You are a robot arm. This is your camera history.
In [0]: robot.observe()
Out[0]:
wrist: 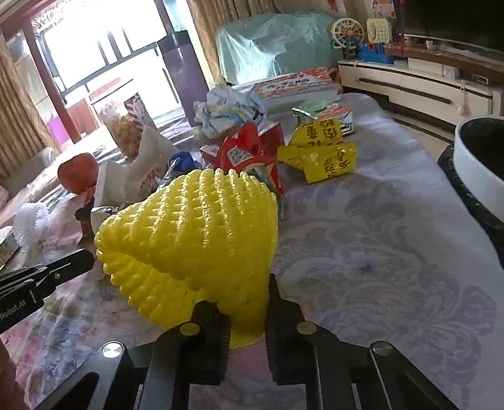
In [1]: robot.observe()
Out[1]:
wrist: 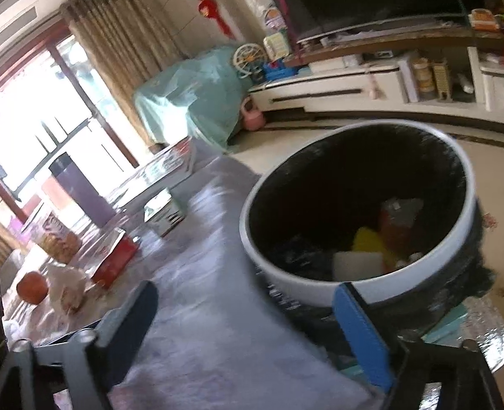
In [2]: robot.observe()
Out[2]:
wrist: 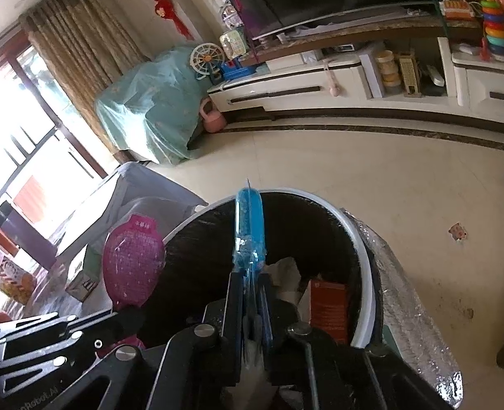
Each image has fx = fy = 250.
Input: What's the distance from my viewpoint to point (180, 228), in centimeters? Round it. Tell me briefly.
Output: Roughly 21 centimeters from the viewpoint.
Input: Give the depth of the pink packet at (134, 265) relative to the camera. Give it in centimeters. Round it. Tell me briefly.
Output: That's 13 centimeters.
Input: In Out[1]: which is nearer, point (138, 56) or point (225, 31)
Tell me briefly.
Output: Point (225, 31) is nearer.
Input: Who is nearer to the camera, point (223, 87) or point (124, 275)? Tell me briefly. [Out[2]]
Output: Point (124, 275) is in front.
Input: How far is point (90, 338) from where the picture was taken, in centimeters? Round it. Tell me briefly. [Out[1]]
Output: 6 centimeters.
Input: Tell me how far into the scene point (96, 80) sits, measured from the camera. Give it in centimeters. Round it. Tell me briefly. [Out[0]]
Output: I'd estimate 228 centimeters.
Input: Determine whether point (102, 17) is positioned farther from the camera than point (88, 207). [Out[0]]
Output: Yes.
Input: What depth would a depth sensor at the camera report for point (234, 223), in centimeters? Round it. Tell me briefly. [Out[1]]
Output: Roughly 24 centimeters from the viewpoint.
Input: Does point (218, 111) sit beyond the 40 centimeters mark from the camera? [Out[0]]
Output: No.
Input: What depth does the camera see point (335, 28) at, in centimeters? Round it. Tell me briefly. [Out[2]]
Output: Around 81 centimeters.
